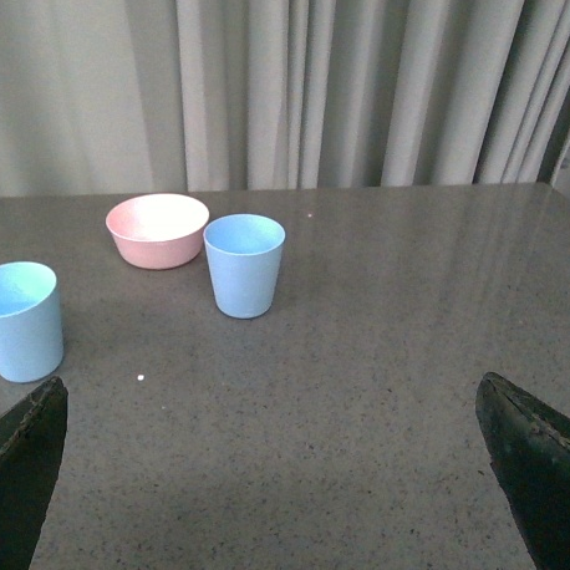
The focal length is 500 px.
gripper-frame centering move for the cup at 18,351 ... 7.1 inches to the left / 7.2 inches down
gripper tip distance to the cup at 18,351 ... 13.8 inches
